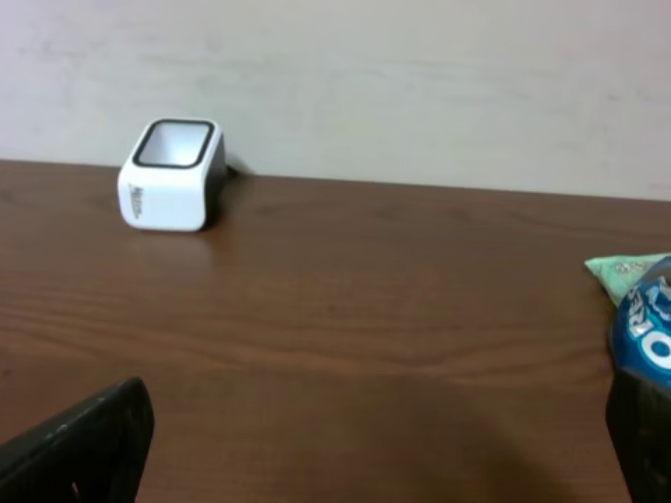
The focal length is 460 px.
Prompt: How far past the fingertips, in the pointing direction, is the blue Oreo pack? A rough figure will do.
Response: Roughly 7 inches.

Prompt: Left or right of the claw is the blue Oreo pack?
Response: Right.

